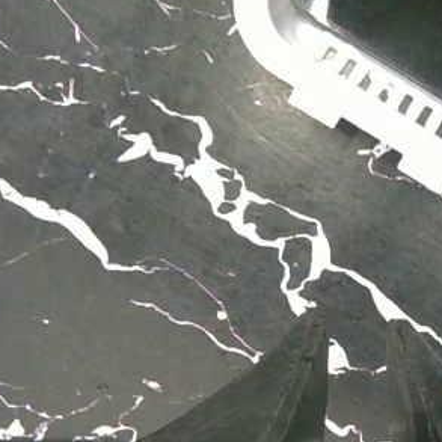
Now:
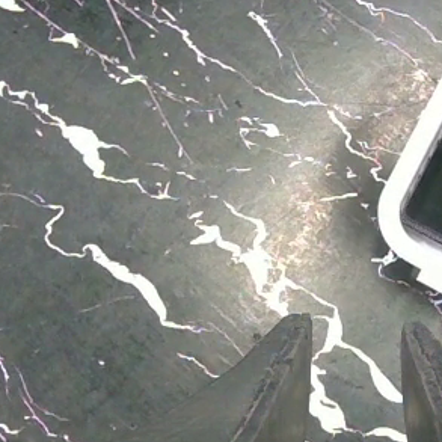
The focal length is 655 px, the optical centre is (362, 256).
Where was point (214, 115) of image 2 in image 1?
out of view
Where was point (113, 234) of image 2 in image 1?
[19, 161]
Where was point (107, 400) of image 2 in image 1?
[63, 362]
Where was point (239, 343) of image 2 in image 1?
[203, 280]
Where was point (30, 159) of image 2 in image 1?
out of view
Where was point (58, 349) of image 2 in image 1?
out of view
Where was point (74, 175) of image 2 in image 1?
out of view
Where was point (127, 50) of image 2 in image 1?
out of view
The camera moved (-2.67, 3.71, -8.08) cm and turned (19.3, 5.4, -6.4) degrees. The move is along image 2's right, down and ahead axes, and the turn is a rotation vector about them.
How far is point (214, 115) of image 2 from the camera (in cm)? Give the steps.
Same point in image 1: out of view, so can't triangulate
Depth by eye ≈ 30.5 cm
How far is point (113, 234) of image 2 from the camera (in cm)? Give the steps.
Same point in image 1: (19, 161)
Lens distortion: small
Without the rotation = (19, 161) rotated by (-19.3, -5.4, 6.4) degrees = (-62, 341)
Disparity in x = -62 − 113 = -175 px
Pixels from centre = -62 − 362 = -424 px
Depth = (focal length × move right − pixels from centre × move ahead) / disparity = (655 × (-2.67) − (-424) × (-8.08)) / (-175) = (-1748.85 − 3425.92) / (-175) = -5174.77 / (-175) = 29.6 cm
